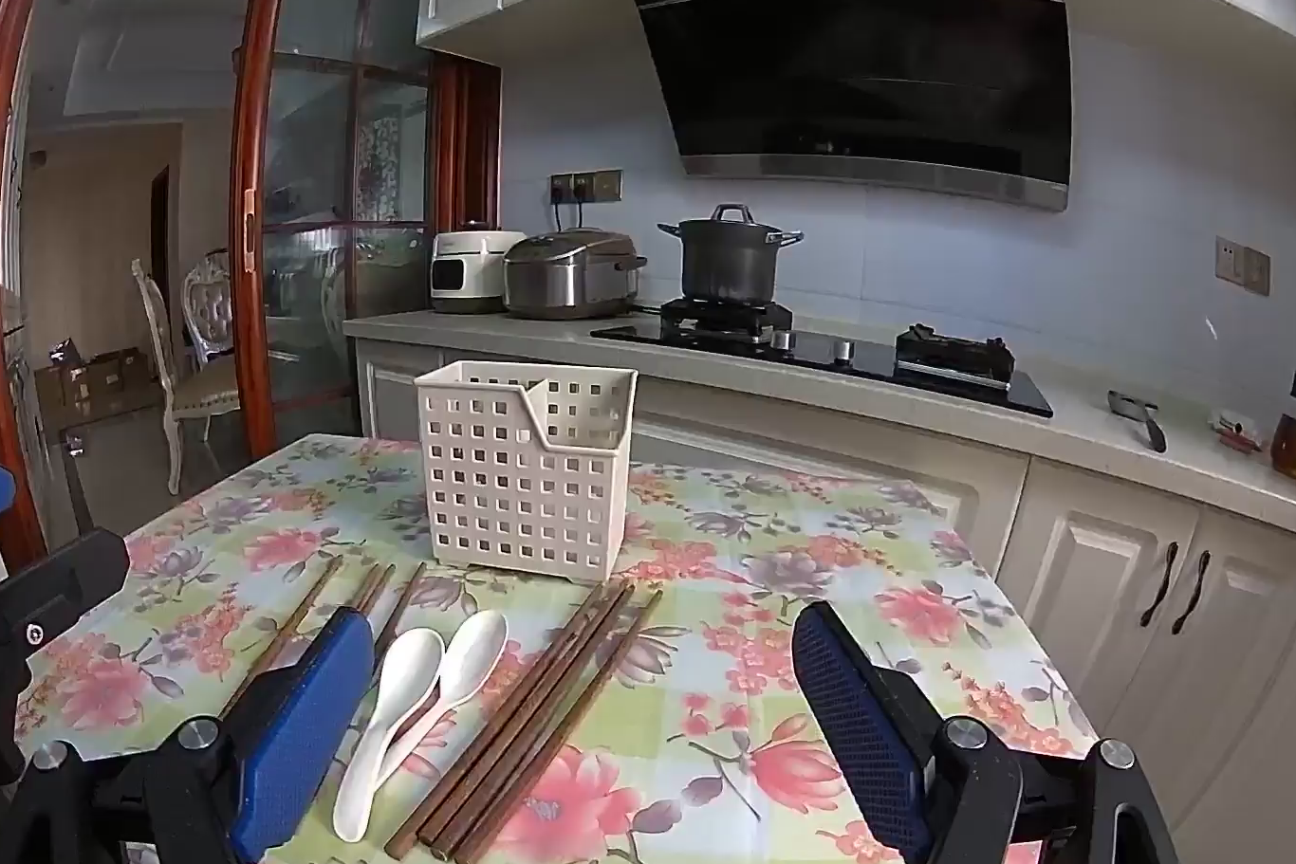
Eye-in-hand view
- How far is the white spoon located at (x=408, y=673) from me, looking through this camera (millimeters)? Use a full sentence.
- The camera sees the white spoon located at (x=408, y=673) at a depth of 313mm.
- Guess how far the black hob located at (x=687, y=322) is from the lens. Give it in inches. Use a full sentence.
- The depth of the black hob located at (x=687, y=322) is 44.1in.
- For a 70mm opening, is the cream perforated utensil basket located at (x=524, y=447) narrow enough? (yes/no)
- No.
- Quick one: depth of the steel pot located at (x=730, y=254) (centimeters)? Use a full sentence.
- The camera is separated from the steel pot located at (x=730, y=254) by 102.2cm.
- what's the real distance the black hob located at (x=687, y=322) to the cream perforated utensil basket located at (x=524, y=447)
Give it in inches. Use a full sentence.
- distance from the black hob located at (x=687, y=322) to the cream perforated utensil basket located at (x=524, y=447) is roughly 31.7in
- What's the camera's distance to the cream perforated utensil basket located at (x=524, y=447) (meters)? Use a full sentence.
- From the lens, the cream perforated utensil basket located at (x=524, y=447) is about 0.399m away.
